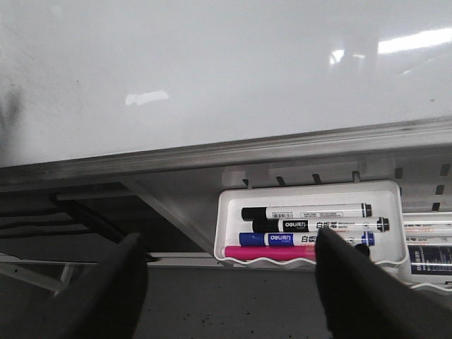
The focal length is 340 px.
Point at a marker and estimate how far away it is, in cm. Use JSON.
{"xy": [344, 210], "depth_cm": 37.5}
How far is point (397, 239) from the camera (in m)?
0.351
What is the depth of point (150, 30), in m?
0.266
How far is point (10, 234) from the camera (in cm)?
66.2
